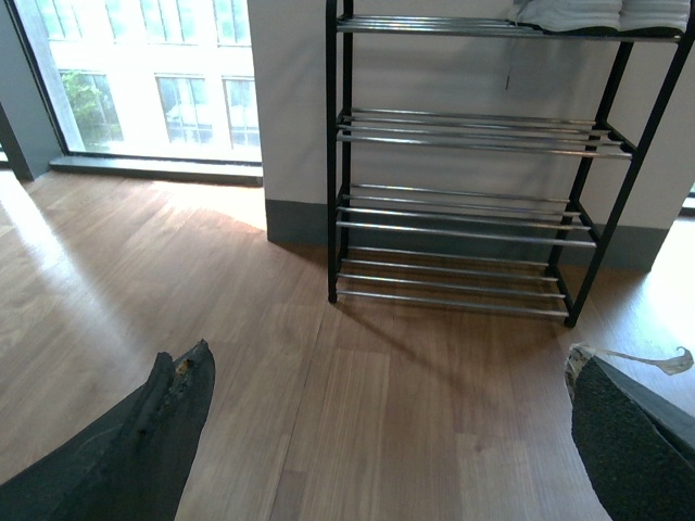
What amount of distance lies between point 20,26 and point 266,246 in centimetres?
106.9

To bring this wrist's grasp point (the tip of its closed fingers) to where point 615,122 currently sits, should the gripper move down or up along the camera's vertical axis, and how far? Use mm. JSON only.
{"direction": "up", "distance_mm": 312}

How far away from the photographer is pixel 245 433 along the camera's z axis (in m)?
0.65

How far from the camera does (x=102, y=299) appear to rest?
35.72 inches

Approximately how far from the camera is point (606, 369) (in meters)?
0.09

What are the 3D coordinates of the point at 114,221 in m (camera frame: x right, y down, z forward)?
(-0.644, -0.124, 1.193)

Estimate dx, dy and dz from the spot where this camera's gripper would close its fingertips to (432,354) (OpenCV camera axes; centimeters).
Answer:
(14.6, 13.7, 68.2)

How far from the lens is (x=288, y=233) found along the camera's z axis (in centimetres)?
111.6

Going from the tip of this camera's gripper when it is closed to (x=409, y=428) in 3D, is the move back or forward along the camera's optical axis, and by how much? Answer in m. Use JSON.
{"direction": "forward", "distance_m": 0.561}

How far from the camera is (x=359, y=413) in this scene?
685mm

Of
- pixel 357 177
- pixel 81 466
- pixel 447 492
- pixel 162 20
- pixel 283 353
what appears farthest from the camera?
pixel 162 20

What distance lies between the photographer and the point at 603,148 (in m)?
0.84

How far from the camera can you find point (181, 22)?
1297mm

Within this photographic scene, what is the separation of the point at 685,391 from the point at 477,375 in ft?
1.13

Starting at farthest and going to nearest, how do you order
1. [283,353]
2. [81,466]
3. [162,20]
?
[162,20] > [283,353] > [81,466]

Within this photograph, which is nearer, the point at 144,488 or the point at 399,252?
the point at 144,488

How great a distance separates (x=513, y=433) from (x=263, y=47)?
85.2cm

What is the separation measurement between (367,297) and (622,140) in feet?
1.75

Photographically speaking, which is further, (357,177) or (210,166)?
(210,166)

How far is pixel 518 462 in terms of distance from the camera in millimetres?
619

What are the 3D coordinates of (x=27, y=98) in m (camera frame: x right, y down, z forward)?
(-1.031, -0.544, 1.386)

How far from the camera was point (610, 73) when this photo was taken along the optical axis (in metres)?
0.78

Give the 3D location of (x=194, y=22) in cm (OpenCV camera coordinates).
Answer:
(-45.8, -73.5, 129.1)

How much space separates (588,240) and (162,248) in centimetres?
102.5

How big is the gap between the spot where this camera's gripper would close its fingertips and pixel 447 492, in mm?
573

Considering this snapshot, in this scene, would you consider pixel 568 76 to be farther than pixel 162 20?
No

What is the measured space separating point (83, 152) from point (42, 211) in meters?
0.41
